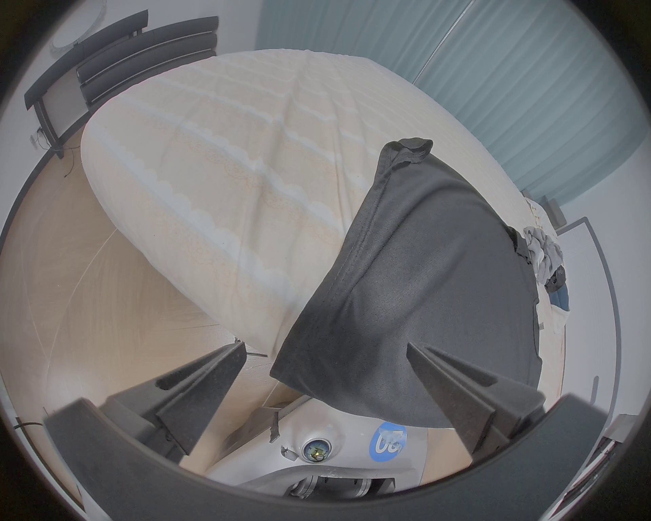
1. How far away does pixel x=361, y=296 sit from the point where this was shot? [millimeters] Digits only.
137
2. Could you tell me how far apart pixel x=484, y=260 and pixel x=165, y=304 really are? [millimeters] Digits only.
780
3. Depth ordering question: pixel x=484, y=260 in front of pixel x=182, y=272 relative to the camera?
No
